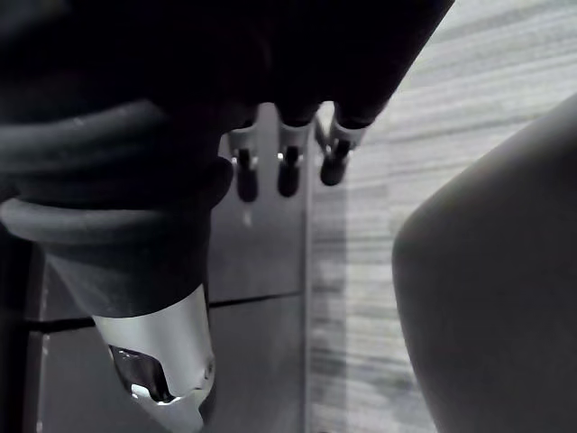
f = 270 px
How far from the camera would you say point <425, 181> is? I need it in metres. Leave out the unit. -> 0.577
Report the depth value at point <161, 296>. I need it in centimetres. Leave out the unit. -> 6.9
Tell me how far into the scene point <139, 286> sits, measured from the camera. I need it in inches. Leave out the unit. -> 2.6
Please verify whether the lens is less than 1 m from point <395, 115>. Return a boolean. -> True
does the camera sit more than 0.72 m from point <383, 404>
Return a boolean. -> False
